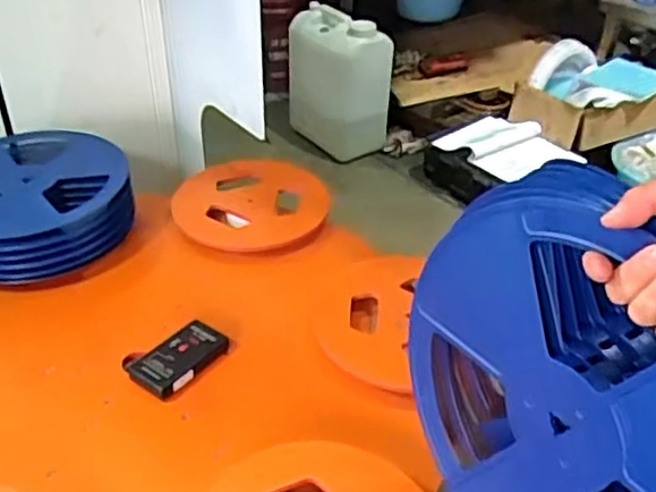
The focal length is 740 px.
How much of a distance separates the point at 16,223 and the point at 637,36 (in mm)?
2180

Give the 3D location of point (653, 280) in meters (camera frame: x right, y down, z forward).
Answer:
(0.188, 0.020, 0.436)

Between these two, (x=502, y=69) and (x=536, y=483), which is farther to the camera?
(x=502, y=69)

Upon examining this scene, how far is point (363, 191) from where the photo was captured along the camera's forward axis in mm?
2108

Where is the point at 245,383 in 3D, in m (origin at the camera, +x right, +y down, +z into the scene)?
(-0.109, 0.182, 0.965)

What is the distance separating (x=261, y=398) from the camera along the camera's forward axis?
3.111 feet

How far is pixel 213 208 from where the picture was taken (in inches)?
47.93

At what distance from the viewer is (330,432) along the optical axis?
36.63 inches

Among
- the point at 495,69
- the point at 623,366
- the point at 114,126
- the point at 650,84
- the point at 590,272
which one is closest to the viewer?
the point at 590,272

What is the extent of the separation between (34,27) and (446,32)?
4.948 ft

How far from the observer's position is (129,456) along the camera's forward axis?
34.60 inches

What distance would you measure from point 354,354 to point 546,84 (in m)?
1.363

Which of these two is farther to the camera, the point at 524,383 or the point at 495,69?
the point at 495,69

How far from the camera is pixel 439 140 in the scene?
203.3cm

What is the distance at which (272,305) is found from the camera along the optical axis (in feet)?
3.533

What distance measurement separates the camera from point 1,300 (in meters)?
1.068

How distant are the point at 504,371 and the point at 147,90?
3.175 ft

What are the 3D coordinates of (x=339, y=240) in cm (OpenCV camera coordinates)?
(1.8, -0.8, 116.3)

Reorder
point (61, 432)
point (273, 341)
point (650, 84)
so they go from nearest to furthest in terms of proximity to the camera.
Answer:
point (61, 432) → point (273, 341) → point (650, 84)

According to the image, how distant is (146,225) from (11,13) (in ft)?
1.346

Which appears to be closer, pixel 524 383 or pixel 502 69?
pixel 524 383

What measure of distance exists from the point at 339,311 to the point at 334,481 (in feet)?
0.930

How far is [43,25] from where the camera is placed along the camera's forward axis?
120.7 centimetres
